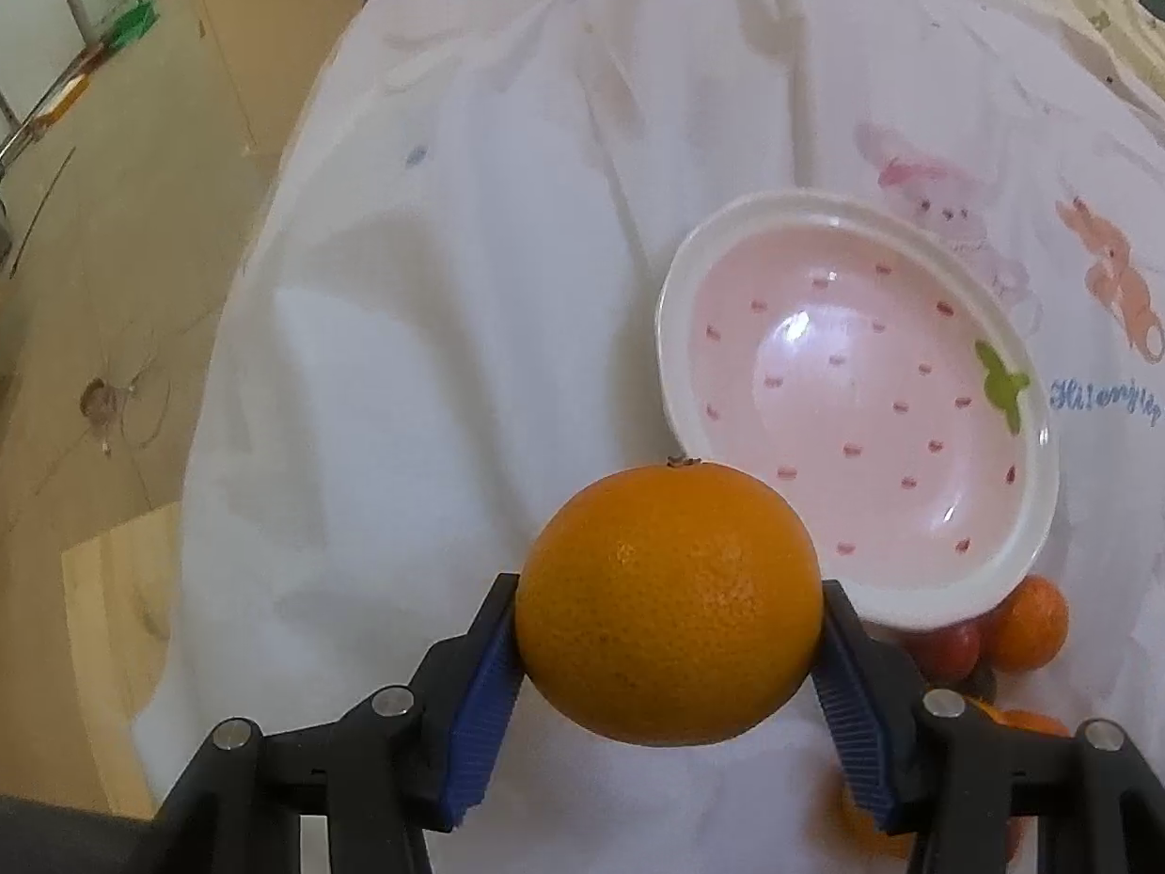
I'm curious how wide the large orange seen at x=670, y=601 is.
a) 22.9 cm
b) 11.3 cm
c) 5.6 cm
c)
